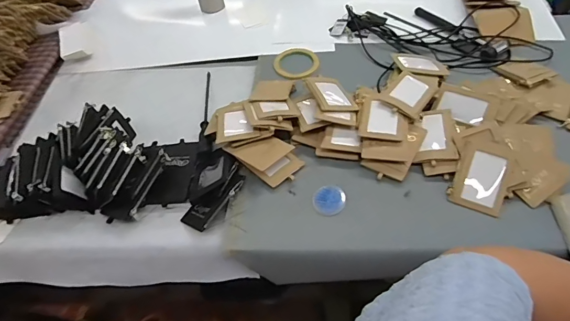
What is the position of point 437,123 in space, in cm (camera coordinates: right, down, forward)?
(26.2, -6.3, 62.5)

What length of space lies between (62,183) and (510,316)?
0.642 metres

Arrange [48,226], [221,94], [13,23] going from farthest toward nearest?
[13,23]
[221,94]
[48,226]

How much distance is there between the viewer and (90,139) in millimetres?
674

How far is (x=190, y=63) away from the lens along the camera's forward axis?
2.980 ft

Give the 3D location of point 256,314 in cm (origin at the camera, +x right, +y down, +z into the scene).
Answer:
(-7.5, 43.0, 107.3)

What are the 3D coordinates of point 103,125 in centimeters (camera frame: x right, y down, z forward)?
(-31.0, -6.0, 67.8)

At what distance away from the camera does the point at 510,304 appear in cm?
25.6

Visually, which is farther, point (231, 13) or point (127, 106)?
point (231, 13)

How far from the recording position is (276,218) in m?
0.588

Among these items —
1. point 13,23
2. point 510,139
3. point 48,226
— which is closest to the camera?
point 510,139

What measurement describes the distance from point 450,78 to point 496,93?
96 mm

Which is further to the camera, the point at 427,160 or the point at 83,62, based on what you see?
the point at 83,62

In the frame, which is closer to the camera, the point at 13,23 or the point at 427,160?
the point at 427,160

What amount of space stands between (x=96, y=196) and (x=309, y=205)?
1.089ft

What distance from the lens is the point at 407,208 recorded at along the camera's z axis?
576 mm

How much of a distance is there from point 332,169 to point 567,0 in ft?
5.428

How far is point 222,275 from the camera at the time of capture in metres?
0.613

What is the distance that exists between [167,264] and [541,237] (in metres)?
0.565

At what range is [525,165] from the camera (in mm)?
553

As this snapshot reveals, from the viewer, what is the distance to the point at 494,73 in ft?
2.356

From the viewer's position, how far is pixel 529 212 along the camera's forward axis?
54.0cm

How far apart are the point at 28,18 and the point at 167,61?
347mm
